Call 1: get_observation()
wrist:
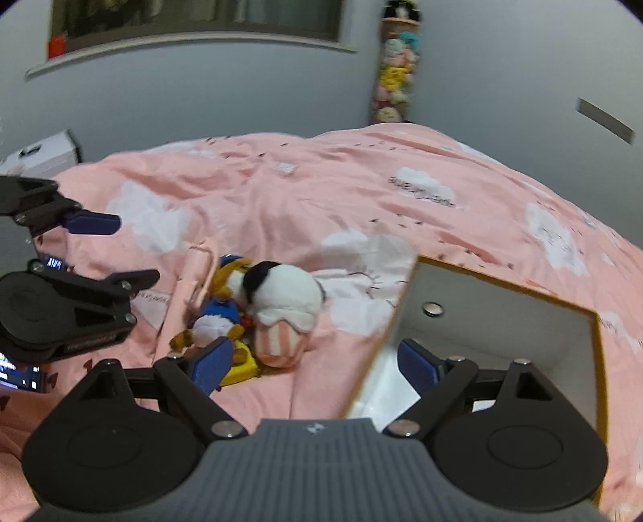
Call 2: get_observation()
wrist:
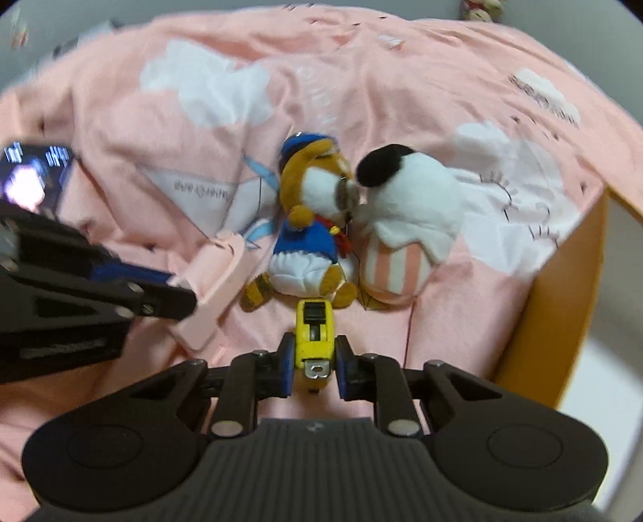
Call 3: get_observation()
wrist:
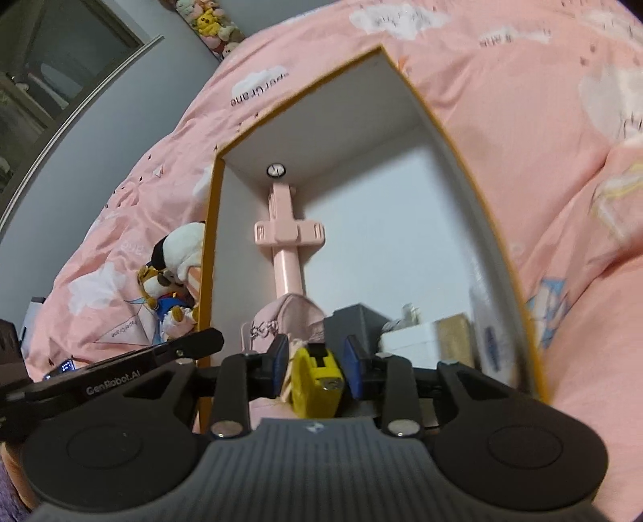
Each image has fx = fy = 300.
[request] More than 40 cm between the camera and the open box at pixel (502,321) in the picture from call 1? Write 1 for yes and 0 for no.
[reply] 0
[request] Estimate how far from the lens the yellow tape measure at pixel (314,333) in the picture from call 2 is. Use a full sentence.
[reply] The depth of the yellow tape measure at pixel (314,333) in the picture from call 2 is 14.5 cm.
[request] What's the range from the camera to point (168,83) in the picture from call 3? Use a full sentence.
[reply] Point (168,83) in the picture from call 3 is at a depth of 150.4 cm.
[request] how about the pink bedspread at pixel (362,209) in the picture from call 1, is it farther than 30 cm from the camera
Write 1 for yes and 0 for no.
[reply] 1
